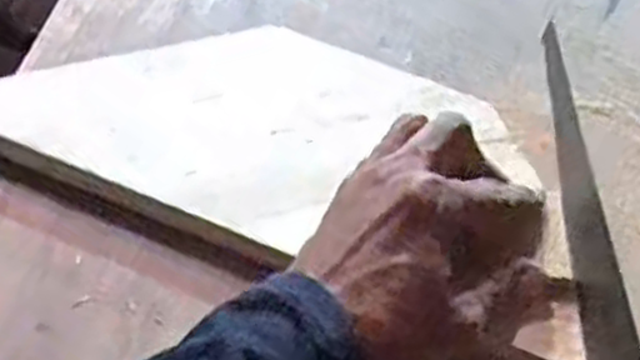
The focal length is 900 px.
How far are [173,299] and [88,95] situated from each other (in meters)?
0.12

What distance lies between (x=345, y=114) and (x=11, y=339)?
195 mm

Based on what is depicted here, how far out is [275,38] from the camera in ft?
1.67

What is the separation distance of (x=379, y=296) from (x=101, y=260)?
5.92 inches

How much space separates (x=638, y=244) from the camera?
1.442 feet

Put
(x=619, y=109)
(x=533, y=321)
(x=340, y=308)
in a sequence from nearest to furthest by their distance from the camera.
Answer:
1. (x=340, y=308)
2. (x=533, y=321)
3. (x=619, y=109)

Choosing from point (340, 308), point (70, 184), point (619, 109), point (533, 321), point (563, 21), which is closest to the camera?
point (340, 308)

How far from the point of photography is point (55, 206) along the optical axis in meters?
0.44

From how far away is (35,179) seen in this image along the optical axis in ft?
1.48

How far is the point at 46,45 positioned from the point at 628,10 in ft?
1.15

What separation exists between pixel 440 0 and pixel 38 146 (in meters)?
0.26

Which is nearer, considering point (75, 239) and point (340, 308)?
point (340, 308)

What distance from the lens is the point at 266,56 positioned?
1.629ft

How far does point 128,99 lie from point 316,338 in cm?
19.3

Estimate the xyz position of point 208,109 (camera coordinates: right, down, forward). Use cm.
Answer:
(-5.8, -3.6, 46.4)

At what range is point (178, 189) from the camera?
0.42 meters

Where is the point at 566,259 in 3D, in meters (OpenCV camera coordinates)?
(0.111, 0.036, 0.400)

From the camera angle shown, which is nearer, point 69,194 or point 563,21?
point 69,194

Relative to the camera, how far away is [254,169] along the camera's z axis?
43.6cm

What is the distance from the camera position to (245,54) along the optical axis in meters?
0.50

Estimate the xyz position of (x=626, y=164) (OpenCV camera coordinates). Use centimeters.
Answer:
(16.4, -0.8, 47.3)

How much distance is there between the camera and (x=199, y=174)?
1.414ft

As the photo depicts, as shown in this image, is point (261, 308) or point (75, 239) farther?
point (75, 239)
